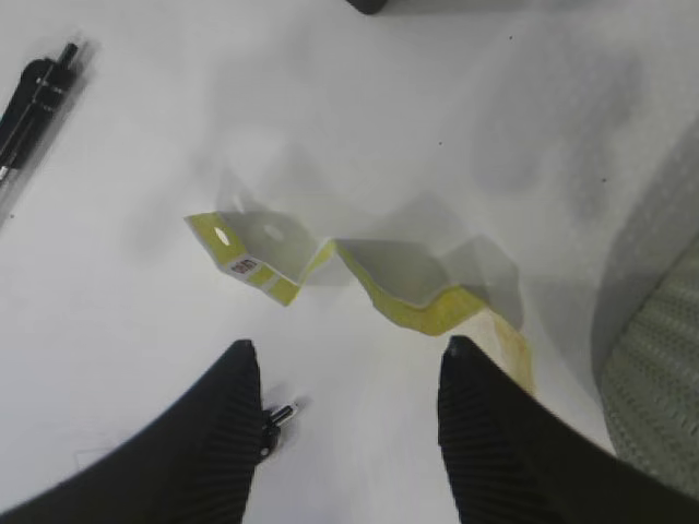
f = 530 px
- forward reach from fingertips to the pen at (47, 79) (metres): 0.104
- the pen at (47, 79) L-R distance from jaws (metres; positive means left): 0.105
